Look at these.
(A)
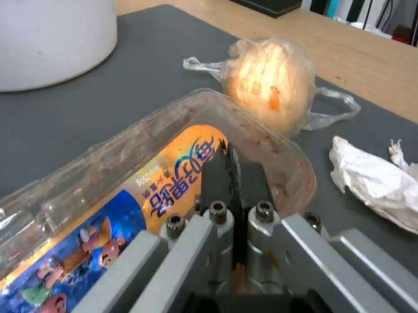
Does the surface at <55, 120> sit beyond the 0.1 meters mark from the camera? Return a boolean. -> True
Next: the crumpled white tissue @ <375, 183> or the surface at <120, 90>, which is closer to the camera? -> The crumpled white tissue @ <375, 183>
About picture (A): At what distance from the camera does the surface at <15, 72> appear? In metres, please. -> 0.204 meters
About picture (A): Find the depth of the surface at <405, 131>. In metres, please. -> 0.229 meters
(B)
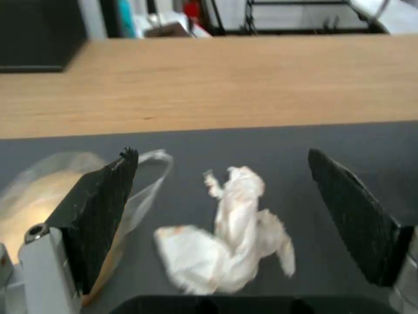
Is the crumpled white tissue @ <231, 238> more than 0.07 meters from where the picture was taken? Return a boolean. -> True
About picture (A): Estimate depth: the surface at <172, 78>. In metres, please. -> 0.260 meters
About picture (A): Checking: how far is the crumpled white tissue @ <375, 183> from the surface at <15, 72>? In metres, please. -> 0.320 meters
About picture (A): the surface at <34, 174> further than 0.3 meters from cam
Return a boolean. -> False
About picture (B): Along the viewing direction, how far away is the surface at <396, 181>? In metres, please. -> 0.221 meters
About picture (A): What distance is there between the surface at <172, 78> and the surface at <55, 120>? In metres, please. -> 0.126 meters
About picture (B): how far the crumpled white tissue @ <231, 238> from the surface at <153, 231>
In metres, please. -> 0.071 meters
